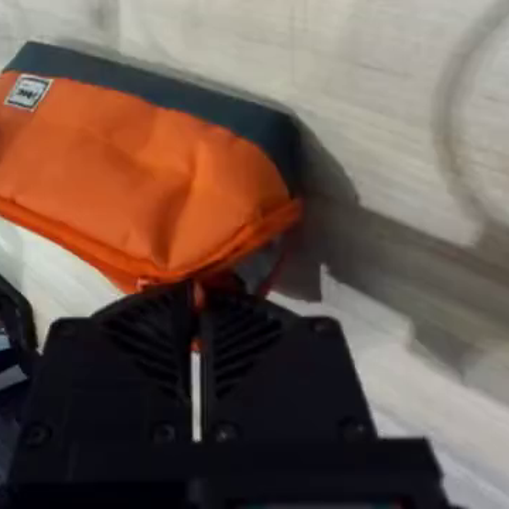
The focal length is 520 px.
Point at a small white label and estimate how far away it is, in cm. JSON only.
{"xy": [33, 85], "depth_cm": 28.7}
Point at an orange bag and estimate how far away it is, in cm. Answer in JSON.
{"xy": [133, 163], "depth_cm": 22.5}
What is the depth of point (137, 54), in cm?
27.6
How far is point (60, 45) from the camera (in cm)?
30.4
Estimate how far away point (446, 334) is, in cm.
20.3
